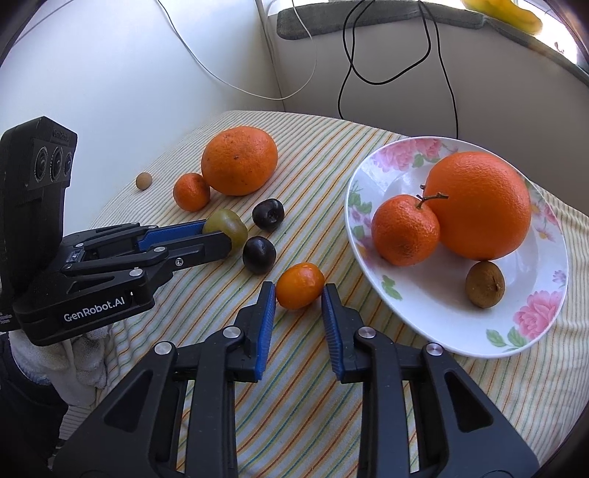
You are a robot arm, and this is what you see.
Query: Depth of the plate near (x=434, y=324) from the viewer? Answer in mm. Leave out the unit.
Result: 83
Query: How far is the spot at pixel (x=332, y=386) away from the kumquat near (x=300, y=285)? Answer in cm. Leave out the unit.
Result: 5.7
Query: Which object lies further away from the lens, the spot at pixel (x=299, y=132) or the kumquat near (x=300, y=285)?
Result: spot at pixel (x=299, y=132)
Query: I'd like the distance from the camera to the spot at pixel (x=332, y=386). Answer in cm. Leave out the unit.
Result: 9.4
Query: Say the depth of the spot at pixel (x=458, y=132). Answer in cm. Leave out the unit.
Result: 31.2
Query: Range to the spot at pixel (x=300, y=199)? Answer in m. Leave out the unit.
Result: 0.187
